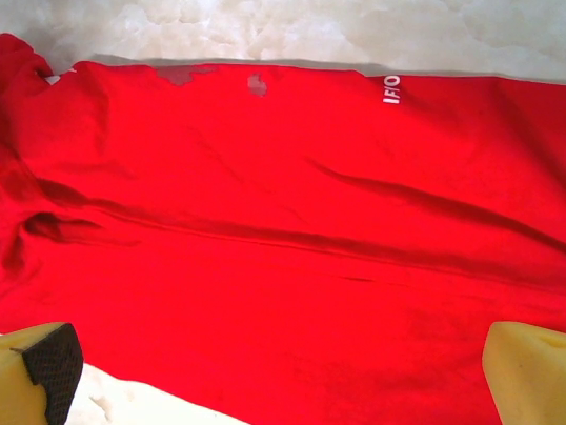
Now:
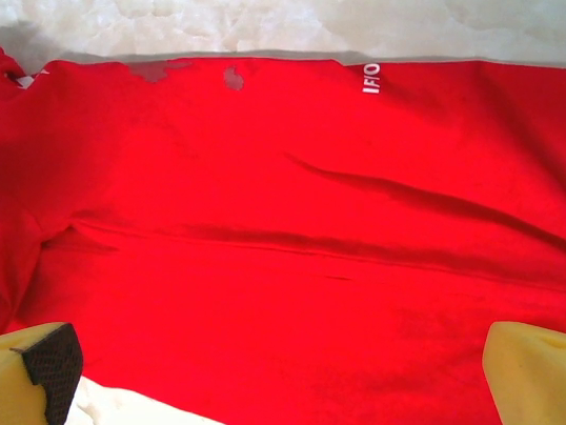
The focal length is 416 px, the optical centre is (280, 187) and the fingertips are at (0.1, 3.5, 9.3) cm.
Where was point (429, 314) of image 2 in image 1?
[440, 315]
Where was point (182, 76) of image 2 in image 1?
[207, 80]
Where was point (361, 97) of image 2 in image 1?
[381, 106]
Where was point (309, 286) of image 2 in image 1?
[324, 284]
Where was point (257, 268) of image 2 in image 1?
[272, 265]
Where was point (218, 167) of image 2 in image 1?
[238, 168]
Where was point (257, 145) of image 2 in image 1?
[278, 149]
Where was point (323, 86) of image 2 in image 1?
[345, 95]
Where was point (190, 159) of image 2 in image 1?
[212, 159]
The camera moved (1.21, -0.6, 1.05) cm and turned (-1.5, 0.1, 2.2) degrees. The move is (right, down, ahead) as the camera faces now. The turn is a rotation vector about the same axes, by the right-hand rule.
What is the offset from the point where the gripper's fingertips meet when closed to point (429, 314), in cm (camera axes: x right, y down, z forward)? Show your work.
In image 1: (440, 315)
Lens distortion: small
Without the rotation = (440, 315) rotated by (1.5, -0.1, -2.2) degrees = (443, 297)
Parallax in y = 297 - 314 = -17 px
Pixels from centre = 297 - 187 = 110 px
Depth = (focal length × move down - pixels from centre × move ahead) / parallax = (416 × (-0.6) - 110 × 1.05) / (-17) = (-249.6 - 115.5) / (-17) = -365.1 / (-17) = 21.5 cm
Right of the camera = (x - centre x) × depth / focal length = (429 - 280) × 21.5 / 416 = 7.7 cm
Down from the camera = (y - centre y) × depth / focal length = (314 - 187) × 21.5 / 416 = 6.6 cm
From the fingertips = (right, down, depth) - fingertips = (7.7, 6.6, 21.5) - (0.1, 3.5, 9.3) = (7.6, 3.1, 12.2) cm
Between the fingers? no
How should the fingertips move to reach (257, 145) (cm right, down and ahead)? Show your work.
In image 1: (278, 149)
Lens distortion: small
Without the rotation = (278, 149) rotated by (1.5, -0.1, -2.2) degrees = (276, 138)
Parallax in x = 276 - 257 = 19 px
Pixels from centre = 276 - 280 = -4 px
Depth = (focal length × move right - pixels from centre × move ahead) / parallax = (416 × 1.21 - (-4) × 1.05) / 19 = (503.36 - (-4.2)) / 19 = 507.56 / 19 = 26.7 cm
Right of the camera = (x - centre x) × depth / focal length = (257 - 280) × 26.7 / 416 = -1.5 cm
Down from the camera = (y - centre y) × depth / focal length = (145 - 187) × 26.7 / 416 = -2.7 cm
From the fingertips = (right, down, depth) - fingertips = (-1.5, -2.7, 26.7) - (0.1, 3.5, 9.3) = (-1.6, -6.2, 17.4) cm
Between the fingers? no
